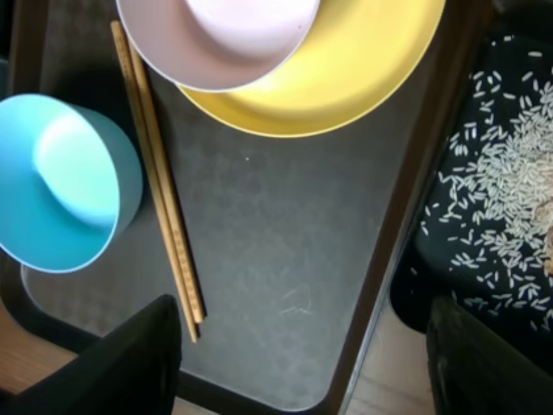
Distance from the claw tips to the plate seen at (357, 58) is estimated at 20.0 centimeters.
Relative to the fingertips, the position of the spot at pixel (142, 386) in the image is lower.
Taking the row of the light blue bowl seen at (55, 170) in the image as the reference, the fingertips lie below it.
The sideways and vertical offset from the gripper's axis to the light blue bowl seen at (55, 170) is 18.9 centimeters left and 6.1 centimeters down.
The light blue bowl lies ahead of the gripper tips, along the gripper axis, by 22.7 centimeters.
